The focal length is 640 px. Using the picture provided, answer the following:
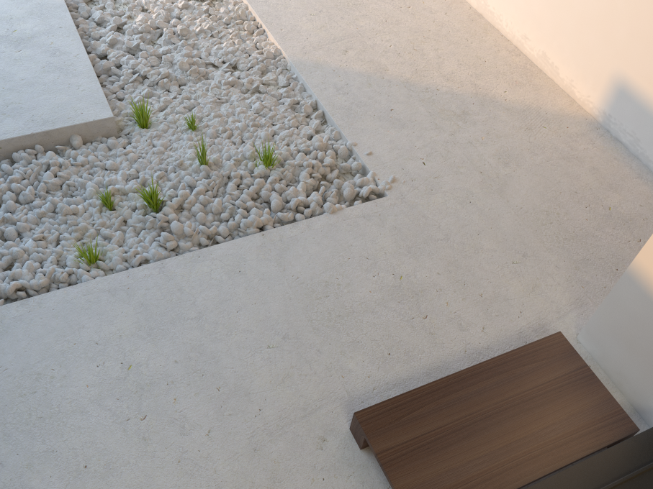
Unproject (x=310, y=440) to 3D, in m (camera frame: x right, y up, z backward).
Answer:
(-0.04, -0.54, -1.71)

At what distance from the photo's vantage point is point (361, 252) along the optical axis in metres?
2.19

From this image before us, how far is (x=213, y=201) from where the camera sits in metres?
2.29

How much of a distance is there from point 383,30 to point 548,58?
0.77 meters

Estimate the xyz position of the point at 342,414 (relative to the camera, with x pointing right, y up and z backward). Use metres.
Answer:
(0.05, -0.48, -1.78)

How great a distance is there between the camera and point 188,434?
1694mm

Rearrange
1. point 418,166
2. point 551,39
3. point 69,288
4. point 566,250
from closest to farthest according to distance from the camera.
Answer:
point 69,288, point 566,250, point 418,166, point 551,39

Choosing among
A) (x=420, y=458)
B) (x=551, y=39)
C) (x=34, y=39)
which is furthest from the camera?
(x=551, y=39)

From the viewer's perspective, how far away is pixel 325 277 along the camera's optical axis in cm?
210

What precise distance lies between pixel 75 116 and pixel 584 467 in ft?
6.89

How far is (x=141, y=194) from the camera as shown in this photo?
2.22 m

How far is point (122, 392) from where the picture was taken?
69.2 inches

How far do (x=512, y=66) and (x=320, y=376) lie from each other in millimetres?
1906

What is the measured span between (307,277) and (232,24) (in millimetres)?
1606

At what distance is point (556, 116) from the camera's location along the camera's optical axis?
2.81m

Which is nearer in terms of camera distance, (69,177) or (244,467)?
(244,467)

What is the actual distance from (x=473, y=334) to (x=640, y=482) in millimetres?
625

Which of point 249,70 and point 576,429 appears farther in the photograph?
point 249,70

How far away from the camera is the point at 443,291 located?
6.91 feet

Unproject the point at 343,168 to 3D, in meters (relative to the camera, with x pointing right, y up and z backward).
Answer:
(0.07, 0.29, -2.50)

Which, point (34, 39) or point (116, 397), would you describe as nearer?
point (116, 397)

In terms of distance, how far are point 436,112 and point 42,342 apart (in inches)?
70.9

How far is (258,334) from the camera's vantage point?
193 cm
